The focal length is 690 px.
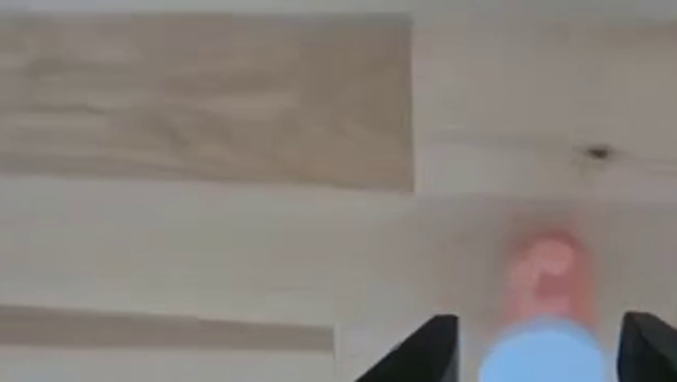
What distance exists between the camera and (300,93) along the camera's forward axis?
191 millimetres

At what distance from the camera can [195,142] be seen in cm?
20.5

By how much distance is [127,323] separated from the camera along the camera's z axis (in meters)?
0.23

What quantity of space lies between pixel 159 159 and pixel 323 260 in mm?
55

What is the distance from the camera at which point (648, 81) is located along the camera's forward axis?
161mm

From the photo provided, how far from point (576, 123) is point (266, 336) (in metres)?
0.12

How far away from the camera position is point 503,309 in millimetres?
191

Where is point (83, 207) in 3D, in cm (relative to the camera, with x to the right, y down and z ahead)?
(-7.5, 0.6, 22.4)

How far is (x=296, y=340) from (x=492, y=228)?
0.07 m

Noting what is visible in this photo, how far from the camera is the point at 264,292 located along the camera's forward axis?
8.41 inches

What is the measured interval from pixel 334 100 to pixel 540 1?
0.06 m

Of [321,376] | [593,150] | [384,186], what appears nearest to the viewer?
[593,150]

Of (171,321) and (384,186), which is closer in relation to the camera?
(384,186)

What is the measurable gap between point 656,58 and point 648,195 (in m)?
0.04

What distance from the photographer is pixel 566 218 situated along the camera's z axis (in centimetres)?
17.8

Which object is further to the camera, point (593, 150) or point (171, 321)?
point (171, 321)

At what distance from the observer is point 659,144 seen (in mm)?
165

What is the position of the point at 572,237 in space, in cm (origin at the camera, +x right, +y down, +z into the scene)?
(6.4, 1.3, 17.9)

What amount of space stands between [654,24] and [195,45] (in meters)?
0.12

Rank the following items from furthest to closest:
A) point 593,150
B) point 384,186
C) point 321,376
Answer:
point 321,376, point 384,186, point 593,150

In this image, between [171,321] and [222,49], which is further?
[171,321]

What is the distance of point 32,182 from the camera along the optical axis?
22.6cm

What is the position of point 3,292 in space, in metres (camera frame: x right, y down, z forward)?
(-0.106, 0.033, 0.243)
